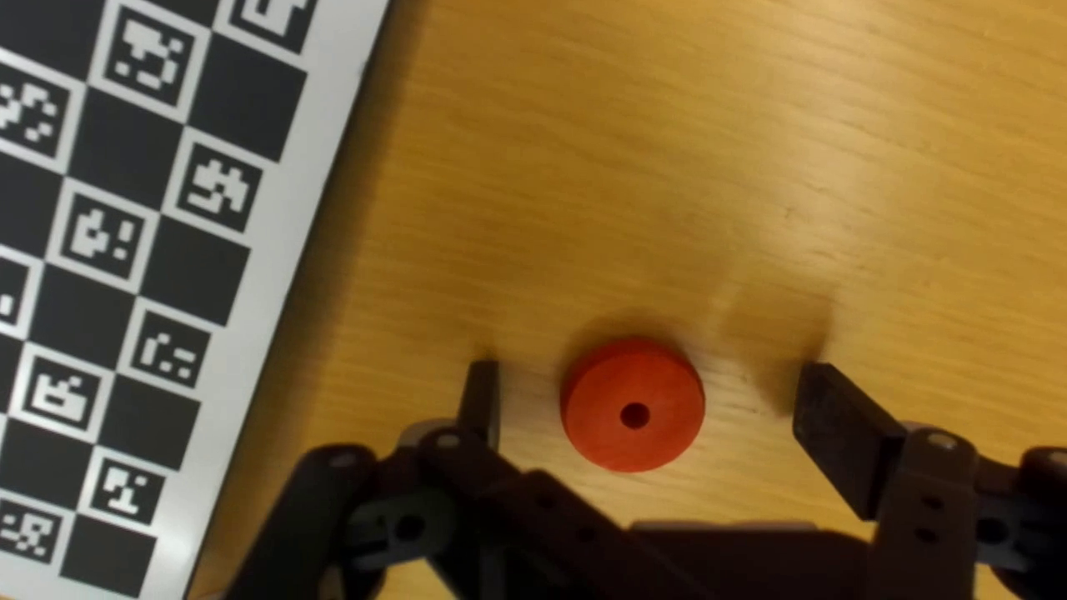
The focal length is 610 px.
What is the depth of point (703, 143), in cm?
14.3
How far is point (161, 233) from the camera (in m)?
0.135
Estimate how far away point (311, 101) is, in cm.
12.8
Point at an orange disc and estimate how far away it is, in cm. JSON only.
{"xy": [631, 398], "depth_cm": 15.8}
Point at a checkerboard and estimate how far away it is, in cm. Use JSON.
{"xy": [176, 98], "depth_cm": 12.7}
